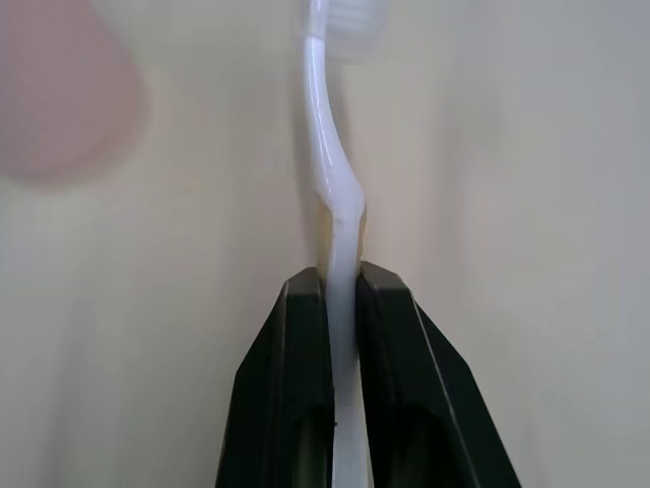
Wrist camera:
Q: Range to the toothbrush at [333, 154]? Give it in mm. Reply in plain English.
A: Looking through the camera, the toothbrush at [333, 154] is about 96 millimetres away.
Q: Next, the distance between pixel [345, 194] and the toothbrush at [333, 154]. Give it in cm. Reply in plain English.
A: The direct distance between pixel [345, 194] and the toothbrush at [333, 154] works out to 1.1 centimetres.
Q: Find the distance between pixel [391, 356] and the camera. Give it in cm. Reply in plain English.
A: Measured from the camera, pixel [391, 356] is 6.3 centimetres away.
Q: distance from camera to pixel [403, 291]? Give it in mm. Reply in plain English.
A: Measured from the camera, pixel [403, 291] is 74 millimetres away.
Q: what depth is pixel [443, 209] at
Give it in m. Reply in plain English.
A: The distance between the lens and pixel [443, 209] is 0.140 metres.
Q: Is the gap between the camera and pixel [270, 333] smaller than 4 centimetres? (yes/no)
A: No.
